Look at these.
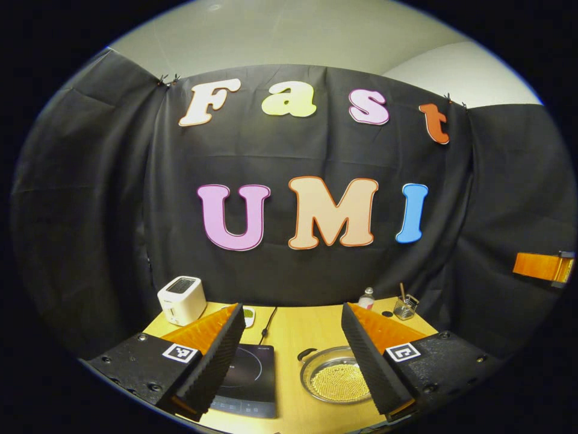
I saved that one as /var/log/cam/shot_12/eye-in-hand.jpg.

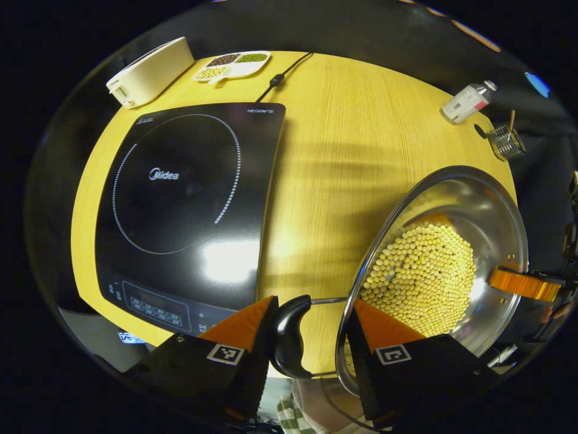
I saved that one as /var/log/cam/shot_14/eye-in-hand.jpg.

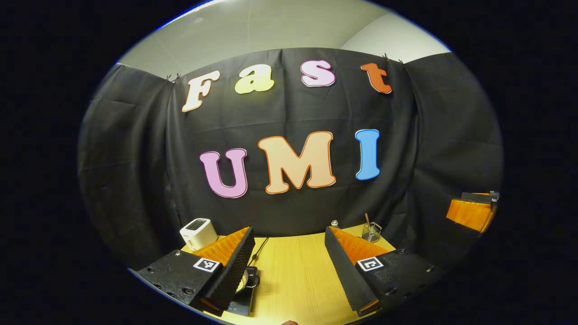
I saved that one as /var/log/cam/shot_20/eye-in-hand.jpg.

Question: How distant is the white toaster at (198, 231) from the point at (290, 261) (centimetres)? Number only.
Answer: 48.2

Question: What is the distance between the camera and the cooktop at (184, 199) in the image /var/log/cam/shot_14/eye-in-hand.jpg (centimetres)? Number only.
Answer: 19.4

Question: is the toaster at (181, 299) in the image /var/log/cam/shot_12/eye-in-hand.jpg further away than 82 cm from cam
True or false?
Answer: False

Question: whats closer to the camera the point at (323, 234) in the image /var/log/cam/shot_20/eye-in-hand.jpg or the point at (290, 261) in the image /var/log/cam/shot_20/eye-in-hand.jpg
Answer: point at (290, 261) in the image /var/log/cam/shot_20/eye-in-hand.jpg

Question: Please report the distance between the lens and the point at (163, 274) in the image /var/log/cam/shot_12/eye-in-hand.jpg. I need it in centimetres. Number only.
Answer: 72.2

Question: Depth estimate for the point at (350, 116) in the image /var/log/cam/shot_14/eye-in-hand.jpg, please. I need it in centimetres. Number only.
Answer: 26.5

